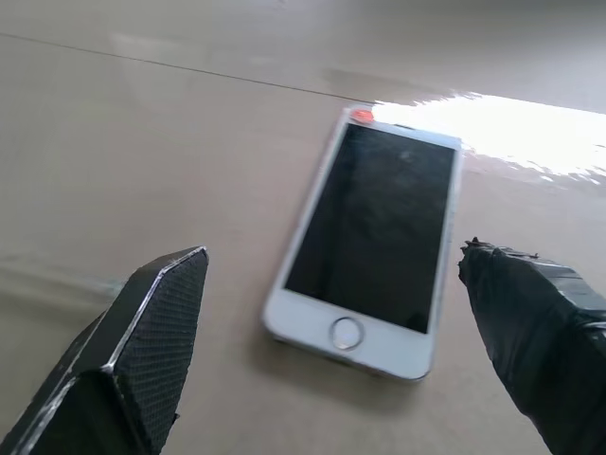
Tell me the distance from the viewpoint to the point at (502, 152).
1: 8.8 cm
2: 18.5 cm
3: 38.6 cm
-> 2: 18.5 cm
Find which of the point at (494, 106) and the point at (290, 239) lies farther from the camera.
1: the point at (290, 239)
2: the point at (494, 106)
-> 2: the point at (494, 106)
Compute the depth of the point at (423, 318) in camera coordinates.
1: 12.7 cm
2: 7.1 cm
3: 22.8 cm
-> 1: 12.7 cm
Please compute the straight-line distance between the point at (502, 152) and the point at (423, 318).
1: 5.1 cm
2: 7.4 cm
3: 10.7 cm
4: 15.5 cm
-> 3: 10.7 cm
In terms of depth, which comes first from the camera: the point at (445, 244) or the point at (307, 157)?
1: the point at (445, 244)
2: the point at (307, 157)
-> 1: the point at (445, 244)
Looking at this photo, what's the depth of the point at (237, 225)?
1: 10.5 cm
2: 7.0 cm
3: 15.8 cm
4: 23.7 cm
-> 3: 15.8 cm
